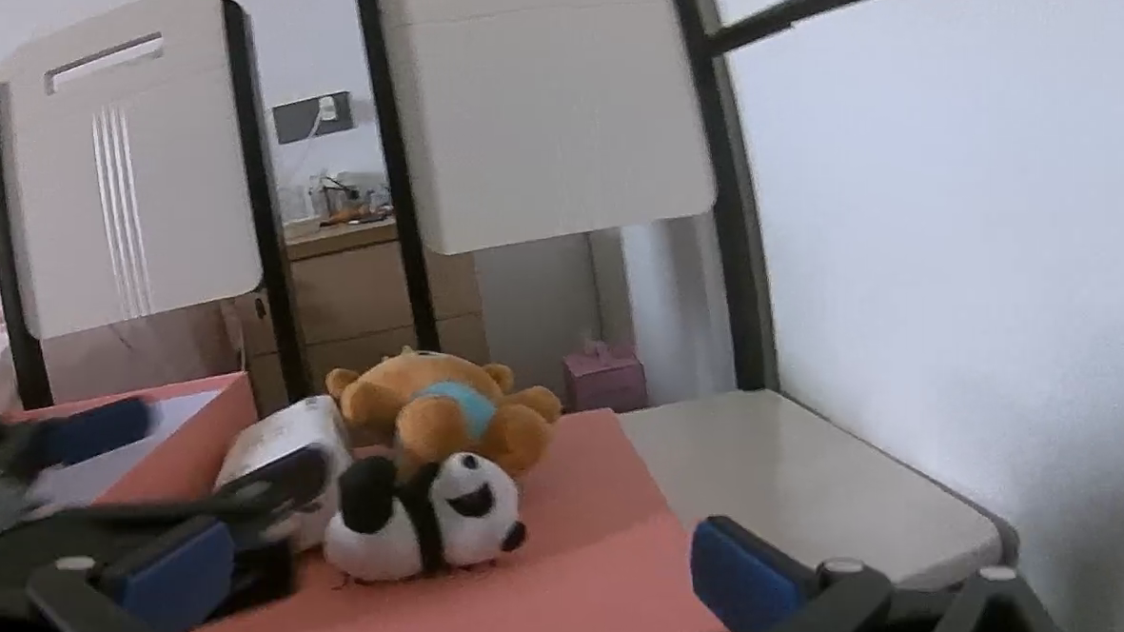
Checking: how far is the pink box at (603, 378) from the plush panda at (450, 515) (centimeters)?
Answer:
97.8 cm.
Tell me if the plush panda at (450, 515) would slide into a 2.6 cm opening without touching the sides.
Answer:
No.
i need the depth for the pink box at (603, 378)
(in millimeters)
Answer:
1308 mm.
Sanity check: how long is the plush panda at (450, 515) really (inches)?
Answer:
3.9 in.
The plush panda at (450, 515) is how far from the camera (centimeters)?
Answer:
36.9 cm.
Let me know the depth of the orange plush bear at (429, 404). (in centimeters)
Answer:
42.1 cm.
